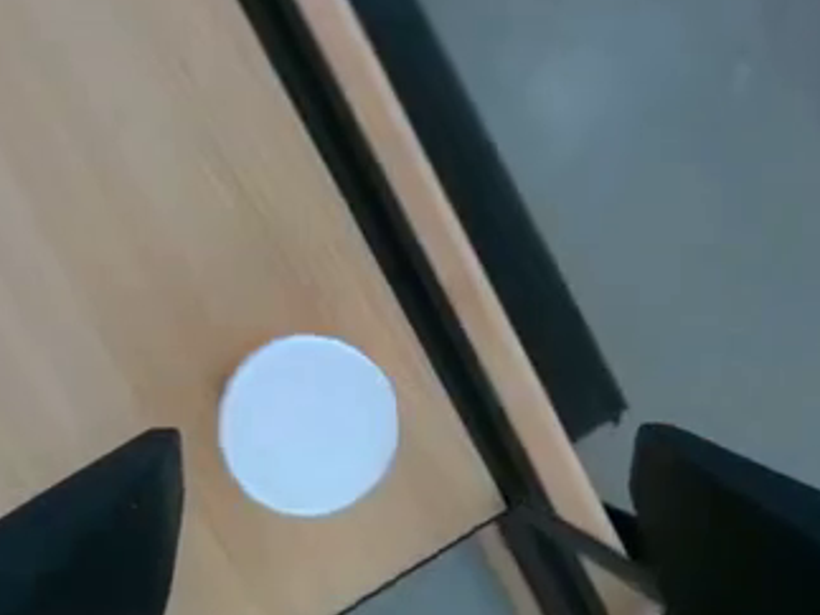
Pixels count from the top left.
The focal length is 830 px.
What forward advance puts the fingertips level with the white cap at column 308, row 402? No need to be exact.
Something like 4 in.
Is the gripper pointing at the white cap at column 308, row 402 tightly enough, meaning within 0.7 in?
No.
